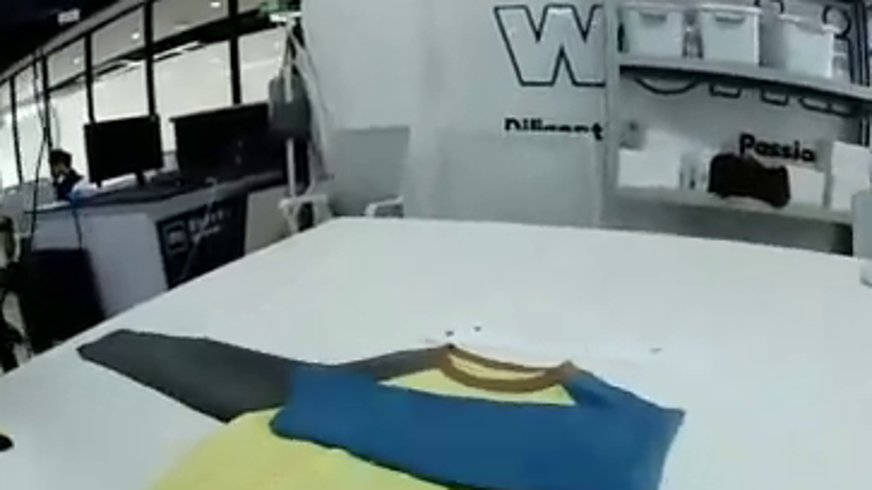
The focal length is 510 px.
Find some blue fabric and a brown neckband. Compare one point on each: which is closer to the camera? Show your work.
Blue fabric: at (596, 450), depth ≈ 33.4 cm
Brown neckband: at (532, 378), depth ≈ 43.7 cm
Comparison: 33.4 < 43.7
Closer to the camera: blue fabric
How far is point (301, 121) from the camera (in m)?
2.524
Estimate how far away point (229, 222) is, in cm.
239.0
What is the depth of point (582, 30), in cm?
222.4
